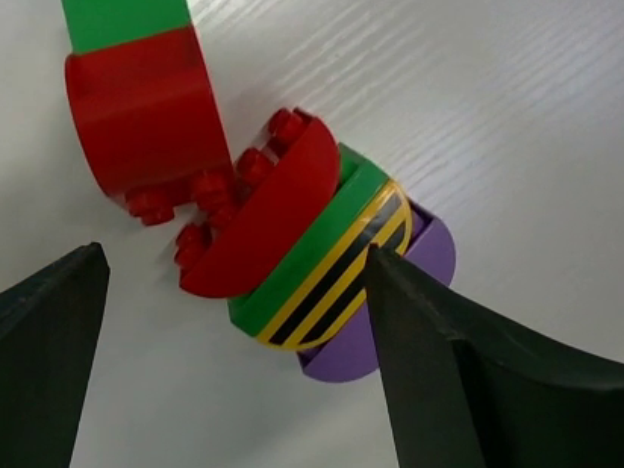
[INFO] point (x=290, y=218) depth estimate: 17 centimeters
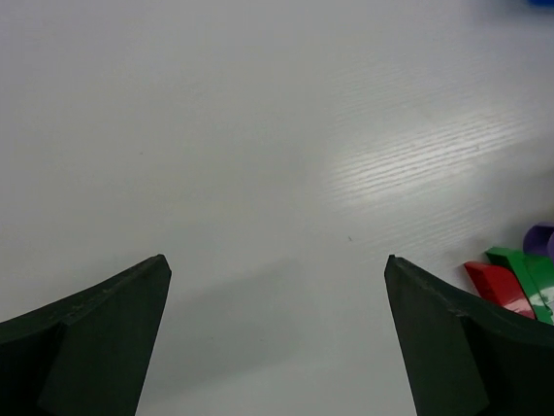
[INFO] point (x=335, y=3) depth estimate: 31 centimeters
